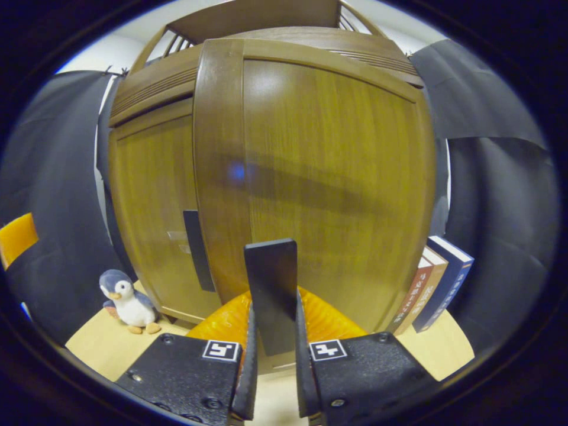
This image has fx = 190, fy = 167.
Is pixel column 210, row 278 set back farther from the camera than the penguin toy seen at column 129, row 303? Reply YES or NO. NO.
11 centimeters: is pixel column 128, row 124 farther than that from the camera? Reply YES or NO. YES.
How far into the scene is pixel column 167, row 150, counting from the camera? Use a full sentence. Along the camera's viewing axis, pixel column 167, row 150 is 22.5 centimeters out.
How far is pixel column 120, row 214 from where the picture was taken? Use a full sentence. The estimated depth of pixel column 120, row 214 from the camera is 26.1 centimeters.
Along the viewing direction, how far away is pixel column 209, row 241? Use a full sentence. Pixel column 209, row 241 has a depth from the camera of 13.2 centimeters.
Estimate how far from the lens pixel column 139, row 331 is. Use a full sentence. Pixel column 139, row 331 has a depth from the camera of 32.8 centimeters.
